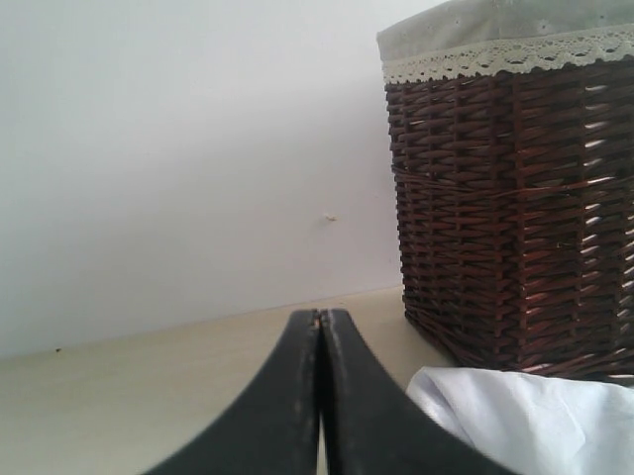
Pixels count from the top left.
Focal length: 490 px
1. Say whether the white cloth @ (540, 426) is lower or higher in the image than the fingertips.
lower
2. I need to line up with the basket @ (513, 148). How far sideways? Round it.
right by 16 cm
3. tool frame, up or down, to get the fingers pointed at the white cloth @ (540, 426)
down
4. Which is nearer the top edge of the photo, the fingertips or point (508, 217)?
point (508, 217)
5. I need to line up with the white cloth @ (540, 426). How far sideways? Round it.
right by 15 cm
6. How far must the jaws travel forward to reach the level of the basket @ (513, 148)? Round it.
29 cm
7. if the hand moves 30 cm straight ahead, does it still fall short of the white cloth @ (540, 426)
no
